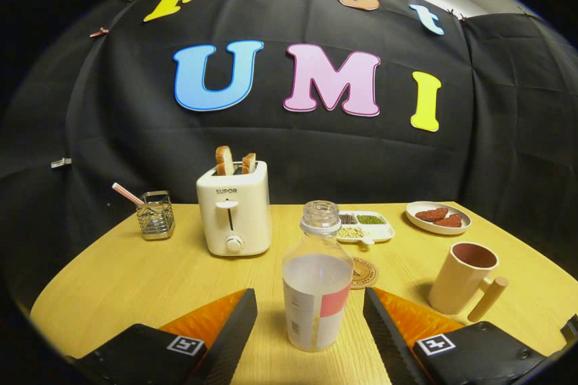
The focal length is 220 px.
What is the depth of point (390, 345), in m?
0.08
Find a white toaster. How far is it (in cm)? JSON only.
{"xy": [231, 195], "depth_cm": 33.6}
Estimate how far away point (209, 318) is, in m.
0.10
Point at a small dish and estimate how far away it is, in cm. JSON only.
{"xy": [416, 207], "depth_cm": 63.5}
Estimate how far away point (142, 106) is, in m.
0.51
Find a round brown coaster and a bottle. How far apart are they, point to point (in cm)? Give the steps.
Round brown coaster: pixel (365, 275), depth ~ 34.1 cm
Bottle: pixel (316, 263), depth ~ 15.7 cm
Offset across the image ~ 11.9 cm
Depth offset = 34.1 - 15.7 = 18.4 cm
Total distance = sqrt(offset across the image**2 + depth offset**2) = sqrt(11.9**2 + 18.4**2) = 21.9 cm
